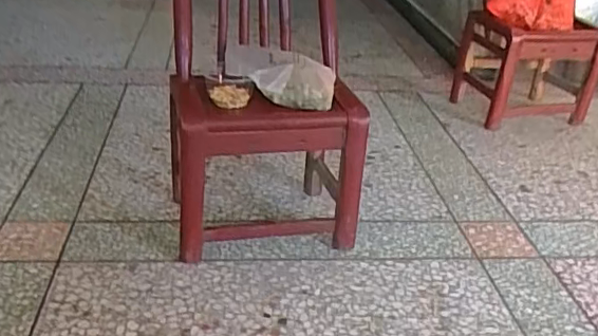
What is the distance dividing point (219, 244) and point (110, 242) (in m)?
0.230

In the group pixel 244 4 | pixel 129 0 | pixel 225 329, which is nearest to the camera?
pixel 225 329

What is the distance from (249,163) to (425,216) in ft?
1.594

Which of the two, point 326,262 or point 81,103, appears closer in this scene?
point 326,262

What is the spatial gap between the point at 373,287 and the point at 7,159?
3.230 ft

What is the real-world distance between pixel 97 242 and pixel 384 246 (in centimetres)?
61.4

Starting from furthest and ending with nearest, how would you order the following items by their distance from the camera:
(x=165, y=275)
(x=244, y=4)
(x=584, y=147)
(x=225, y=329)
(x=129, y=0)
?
(x=129, y=0) → (x=584, y=147) → (x=244, y=4) → (x=165, y=275) → (x=225, y=329)

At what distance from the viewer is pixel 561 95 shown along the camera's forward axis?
7.392ft

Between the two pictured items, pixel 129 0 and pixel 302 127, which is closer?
pixel 302 127

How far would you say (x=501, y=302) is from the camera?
1.196m

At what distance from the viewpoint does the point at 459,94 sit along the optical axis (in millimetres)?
2068

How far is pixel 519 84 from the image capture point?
218.8 centimetres

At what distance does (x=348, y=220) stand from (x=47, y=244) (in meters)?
0.629

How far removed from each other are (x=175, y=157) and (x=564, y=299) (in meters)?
0.867

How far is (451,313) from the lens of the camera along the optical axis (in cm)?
116.1

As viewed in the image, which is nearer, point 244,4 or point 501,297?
point 501,297

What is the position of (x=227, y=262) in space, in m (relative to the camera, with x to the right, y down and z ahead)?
(-0.149, 0.197, 1.255)

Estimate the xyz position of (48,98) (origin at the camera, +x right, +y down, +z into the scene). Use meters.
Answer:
(-0.772, -0.213, 1.852)

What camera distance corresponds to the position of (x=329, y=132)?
3.852 feet

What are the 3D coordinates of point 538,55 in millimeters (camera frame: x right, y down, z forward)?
(788, -371, 1984)

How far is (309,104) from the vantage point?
1203 mm

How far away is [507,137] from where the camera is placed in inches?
73.93

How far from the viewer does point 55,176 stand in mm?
1481
